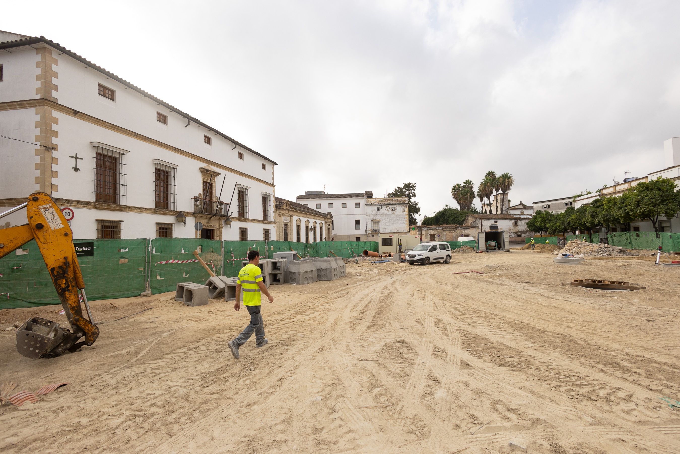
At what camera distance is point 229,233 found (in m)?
24.5

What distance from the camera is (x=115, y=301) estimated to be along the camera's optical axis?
34.0 feet

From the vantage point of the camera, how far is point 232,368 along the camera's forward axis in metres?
4.87

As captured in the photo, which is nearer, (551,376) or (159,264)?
(551,376)

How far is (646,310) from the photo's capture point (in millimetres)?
8281

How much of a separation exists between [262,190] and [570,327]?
26882 mm

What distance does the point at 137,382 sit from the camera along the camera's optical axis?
14.4 feet

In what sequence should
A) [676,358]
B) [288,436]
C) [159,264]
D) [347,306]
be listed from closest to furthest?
[288,436] → [676,358] → [347,306] → [159,264]

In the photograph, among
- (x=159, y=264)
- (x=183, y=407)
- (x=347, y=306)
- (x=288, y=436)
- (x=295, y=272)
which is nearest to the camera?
(x=288, y=436)

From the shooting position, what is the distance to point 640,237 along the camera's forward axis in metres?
30.5

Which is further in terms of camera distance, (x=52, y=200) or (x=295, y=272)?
(x=295, y=272)

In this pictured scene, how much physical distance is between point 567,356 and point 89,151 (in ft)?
60.7

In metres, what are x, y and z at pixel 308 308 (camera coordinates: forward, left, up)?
(9.55, 0.96, -2.46)

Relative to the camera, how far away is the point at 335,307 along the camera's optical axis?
973 cm

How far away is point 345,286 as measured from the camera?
563 inches

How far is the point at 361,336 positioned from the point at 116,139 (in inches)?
635

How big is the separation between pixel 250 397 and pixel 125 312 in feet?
23.9

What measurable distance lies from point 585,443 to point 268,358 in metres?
4.24

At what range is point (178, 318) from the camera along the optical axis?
27.3ft

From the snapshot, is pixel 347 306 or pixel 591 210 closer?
pixel 347 306

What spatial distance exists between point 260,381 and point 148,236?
1582cm

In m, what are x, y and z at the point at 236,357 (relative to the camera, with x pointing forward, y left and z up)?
(5.19, 1.71, -2.13)

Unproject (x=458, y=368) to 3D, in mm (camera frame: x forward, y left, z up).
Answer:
(4785, -1793, -2136)
